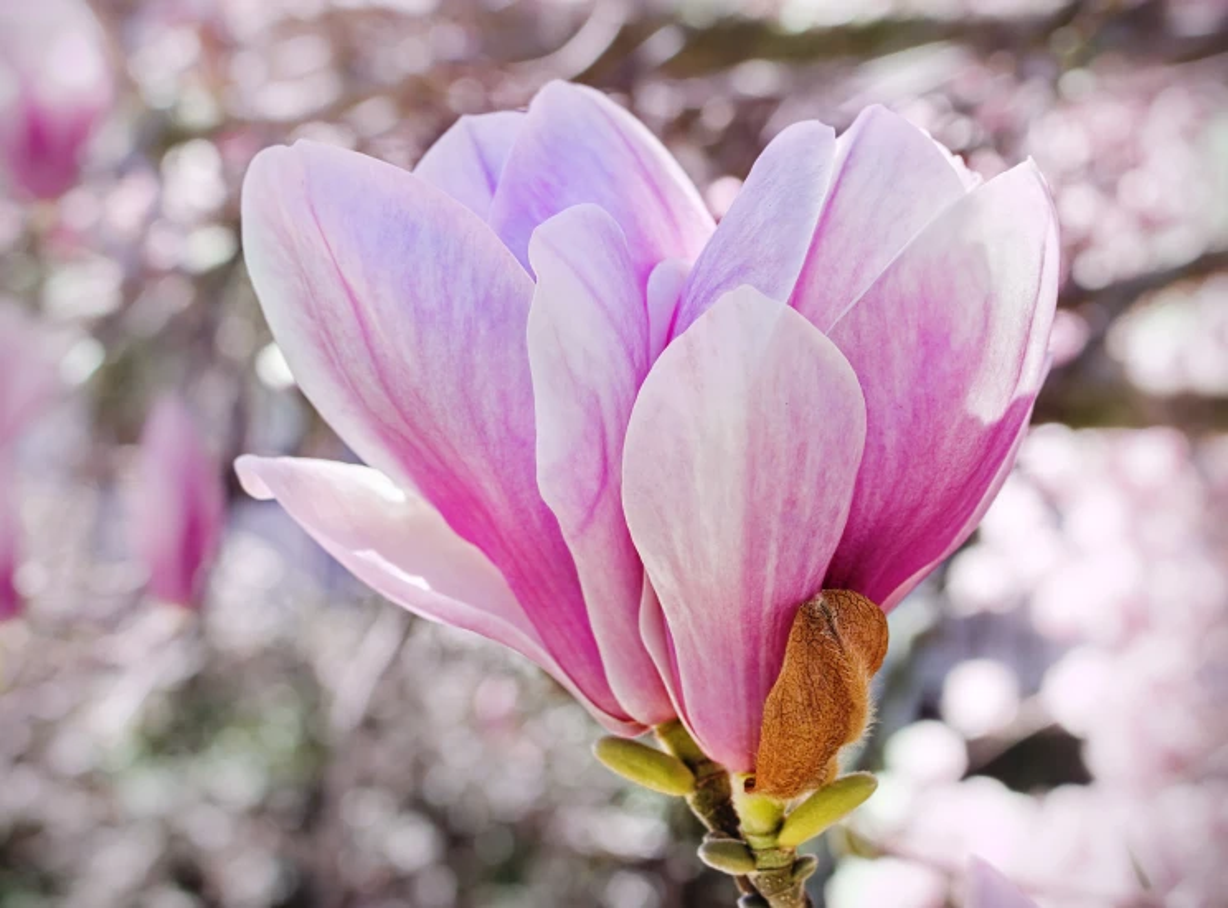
Prompt: Under 10 centimetres from the camera, the pink petal at (416, 360)? (Y/N)
Response: N

Prompt: The pink petal at (416, 360) to the furry brown bud sheath at (819, 694), how far? Use a full sentence.
Response: The vector from the pink petal at (416, 360) to the furry brown bud sheath at (819, 694) has a length of 6.3 centimetres.

Prompt: Give me the range from the camera to the furry brown bud sheath at (819, 694). Use a full sentence.
Response: The camera depth at the furry brown bud sheath at (819, 694) is 20.7 centimetres.

Prompt: What is the depth value of the magnolia flower at (647, 387)? Use a full sentence.
Response: The image puts the magnolia flower at (647, 387) at a depth of 19.3 centimetres.

